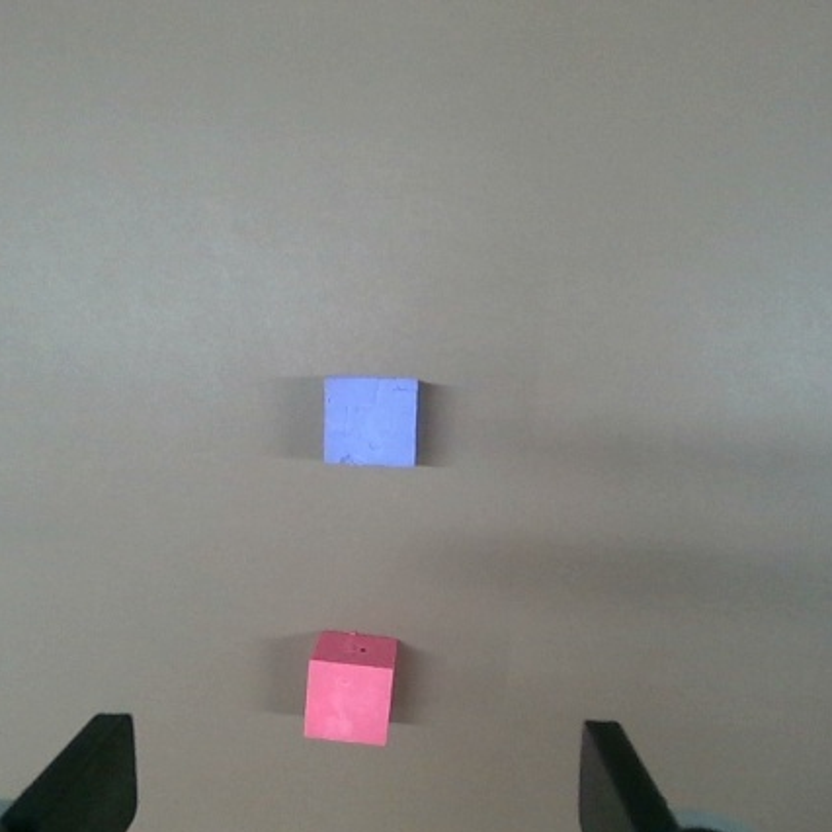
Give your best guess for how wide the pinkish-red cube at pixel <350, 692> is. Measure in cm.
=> 6.1 cm
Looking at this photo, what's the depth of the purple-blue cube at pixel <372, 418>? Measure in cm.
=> 50.7 cm
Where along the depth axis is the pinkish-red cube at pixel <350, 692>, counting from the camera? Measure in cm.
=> 53.6 cm
